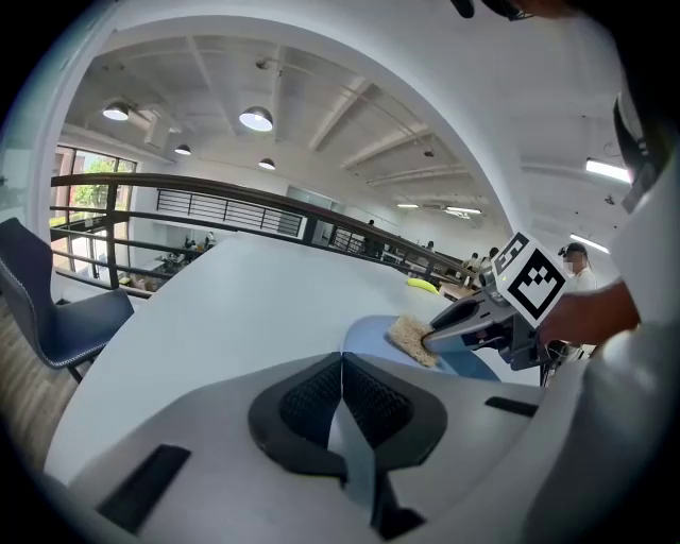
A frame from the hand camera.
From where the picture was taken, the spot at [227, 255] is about 38.5 centimeters away.
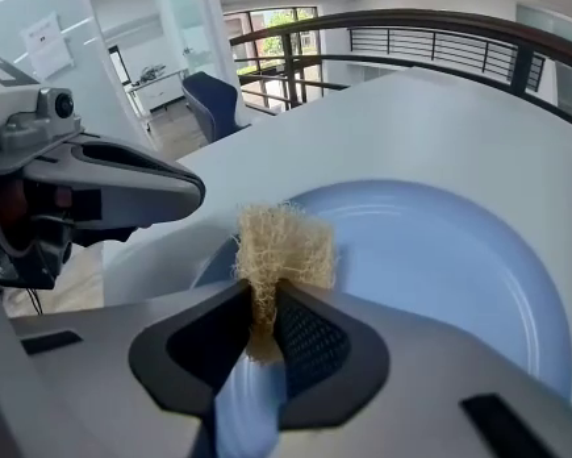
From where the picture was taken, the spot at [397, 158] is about 22.7 centimeters away.
